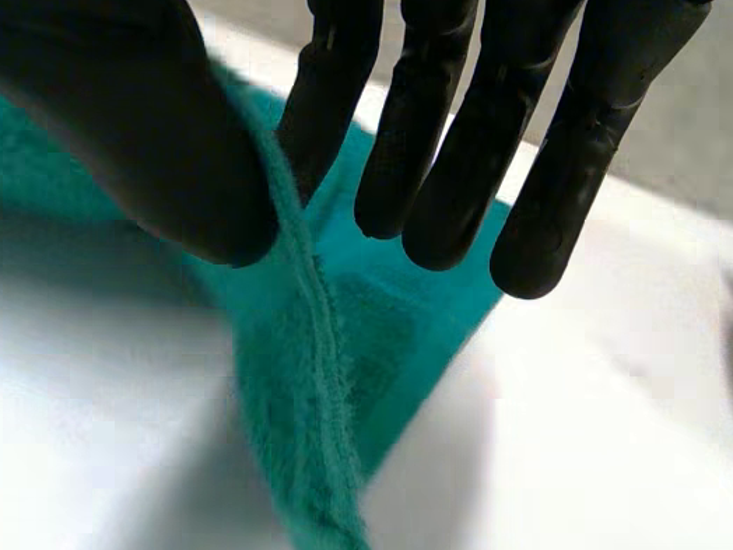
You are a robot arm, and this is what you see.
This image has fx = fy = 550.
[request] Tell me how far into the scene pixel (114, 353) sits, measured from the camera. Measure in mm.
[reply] The camera is separated from pixel (114, 353) by 196 millimeters.
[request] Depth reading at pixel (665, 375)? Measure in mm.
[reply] The camera sees pixel (665, 375) at a depth of 297 millimeters.
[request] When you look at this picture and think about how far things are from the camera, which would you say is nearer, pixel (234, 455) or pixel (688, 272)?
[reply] Out of pixel (234, 455) and pixel (688, 272), closest to the camera is pixel (234, 455).
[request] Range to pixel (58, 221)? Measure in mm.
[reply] In camera coordinates, pixel (58, 221) has a depth of 244 millimeters.
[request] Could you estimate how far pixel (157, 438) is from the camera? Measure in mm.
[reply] Pixel (157, 438) is at a depth of 174 millimeters.
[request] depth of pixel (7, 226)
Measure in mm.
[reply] From the viewpoint of this photo, pixel (7, 226) is 232 millimeters away.
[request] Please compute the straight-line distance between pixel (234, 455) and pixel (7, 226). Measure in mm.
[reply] Pixel (7, 226) lies at a distance from pixel (234, 455) of about 147 millimeters.
